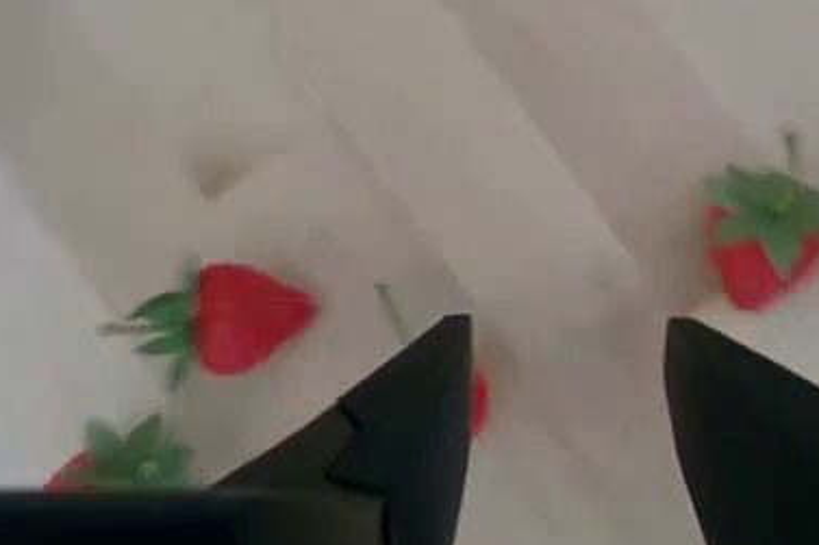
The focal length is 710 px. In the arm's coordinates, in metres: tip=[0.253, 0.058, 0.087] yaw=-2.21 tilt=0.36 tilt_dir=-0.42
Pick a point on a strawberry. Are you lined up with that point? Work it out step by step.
Strawberry: at (776, 218)
Where the gripper would land: (572, 287)
Offset right in the picture ≈ 0.054 m
Offset up in the picture ≈ 0.021 m
Picture right, in the arm's axes = (cos(yaw), sin(yaw)) = (cos(-2.21), sin(-2.21)) = (-0.597, -0.803)
Picture up, in the arm's axes = (-sin(yaw), cos(yaw)) = (0.803, -0.597)
Move = offset right · picture right + offset up · picture up = 0.054 · (-0.597, -0.803) + 0.021 · (0.803, -0.597) = (-0.015, -0.056) m
Target = tip + move = (0.253, 0.058) + (-0.015, -0.056) = (0.238, 0.002) m
Distance to move = √((-0.015)² + (-0.056)²) = 0.058 m
Lined up (within 0.02 m)? 0.058 ≥ 0.02, so no
